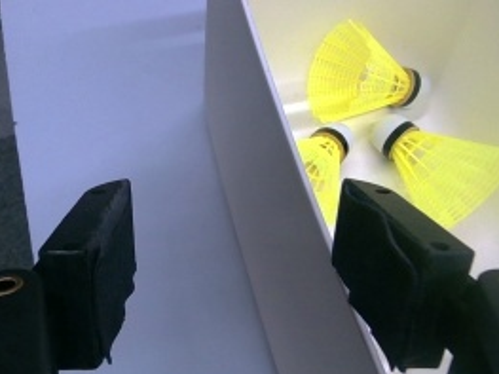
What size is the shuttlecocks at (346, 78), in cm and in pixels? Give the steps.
Real span ≈ 6.2 cm
Opposite edges: (315, 50), (380, 108)
Span in the image = √((380 − 315)² + (108 − 50)²) = 87 px
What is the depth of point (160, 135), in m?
0.294
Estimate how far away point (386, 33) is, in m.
0.282
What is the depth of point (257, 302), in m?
0.252
